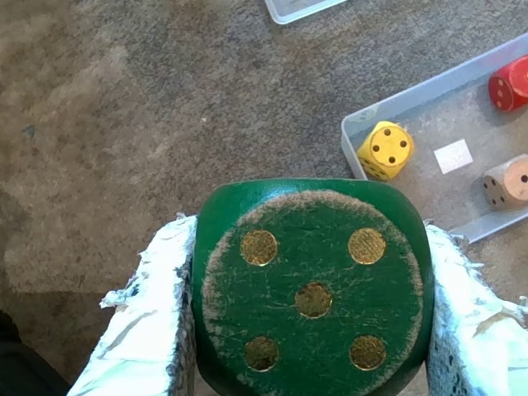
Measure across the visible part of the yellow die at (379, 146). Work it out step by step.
True size ≈ 5.1 cm
Edges: (367, 137), (403, 165)
Size in the image = √((403 − 367)² + (165 − 137)²) = 46 px
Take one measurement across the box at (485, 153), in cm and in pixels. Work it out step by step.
True size ≈ 19.3 cm
Edges: (447, 71), (517, 220)
Size in the image = √((517 − 447)² + (220 − 71)²) = 165 px
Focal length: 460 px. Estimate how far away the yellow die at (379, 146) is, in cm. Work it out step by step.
Depth = focal length × true size / size in the image = 460 × 5.1 / 46 = 51.0 cm
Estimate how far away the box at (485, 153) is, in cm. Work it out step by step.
Depth = focal length × true size / size in the image = 460 × 19.3 / 165 = 53.8 cm
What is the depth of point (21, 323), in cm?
57.9
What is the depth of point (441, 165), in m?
0.567
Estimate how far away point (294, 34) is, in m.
0.565
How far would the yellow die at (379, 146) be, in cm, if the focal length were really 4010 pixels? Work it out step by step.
Depth = focal length × true size / size in the image = 4010 × 5.1 / 46 = 444.6 cm
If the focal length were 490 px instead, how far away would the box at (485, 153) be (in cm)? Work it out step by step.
Depth = focal length × true size / size in the image = 490 × 19.3 / 165 = 57.3 cm
